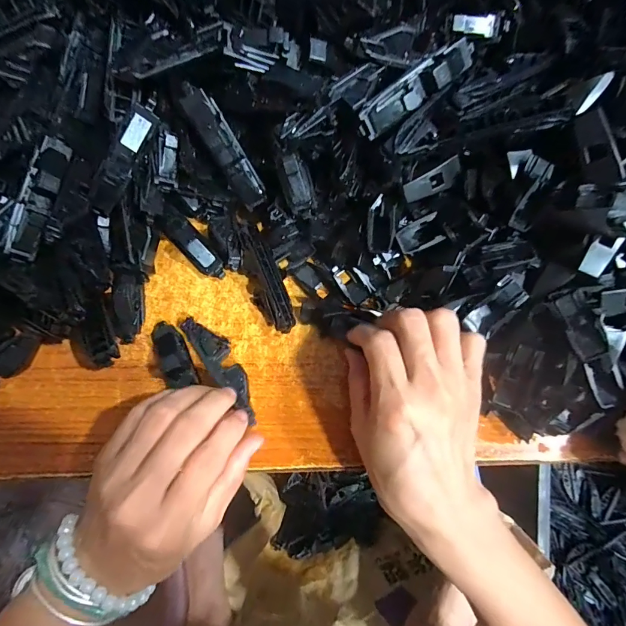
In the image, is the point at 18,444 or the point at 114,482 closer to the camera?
the point at 114,482

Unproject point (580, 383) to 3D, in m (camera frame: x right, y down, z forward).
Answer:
(0.171, 0.045, 0.240)

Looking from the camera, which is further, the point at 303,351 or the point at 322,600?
the point at 322,600

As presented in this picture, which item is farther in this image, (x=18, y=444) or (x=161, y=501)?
(x=18, y=444)

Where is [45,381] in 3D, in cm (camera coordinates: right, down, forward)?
(-18.1, 4.6, 25.6)

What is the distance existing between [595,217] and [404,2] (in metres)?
0.165

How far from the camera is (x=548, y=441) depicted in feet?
0.821

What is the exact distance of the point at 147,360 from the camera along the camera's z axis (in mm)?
262

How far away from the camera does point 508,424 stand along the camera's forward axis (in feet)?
0.819

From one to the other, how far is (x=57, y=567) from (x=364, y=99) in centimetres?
30.7

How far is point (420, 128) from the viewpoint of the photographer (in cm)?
21.2

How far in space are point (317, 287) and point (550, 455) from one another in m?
0.190

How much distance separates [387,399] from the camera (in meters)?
0.186

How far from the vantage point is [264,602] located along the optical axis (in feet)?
1.712

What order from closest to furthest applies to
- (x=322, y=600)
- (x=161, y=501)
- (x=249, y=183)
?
(x=161, y=501) → (x=249, y=183) → (x=322, y=600)

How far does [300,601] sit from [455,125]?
0.595 metres

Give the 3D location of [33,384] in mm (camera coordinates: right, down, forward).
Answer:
(-189, 48, 255)

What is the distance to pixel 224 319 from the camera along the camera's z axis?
0.884 ft

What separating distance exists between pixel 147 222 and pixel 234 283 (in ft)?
0.233

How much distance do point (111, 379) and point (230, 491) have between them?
114mm

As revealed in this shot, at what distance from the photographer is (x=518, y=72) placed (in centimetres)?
21.2

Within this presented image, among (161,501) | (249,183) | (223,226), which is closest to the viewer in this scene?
(161,501)

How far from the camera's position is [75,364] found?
26.2 cm
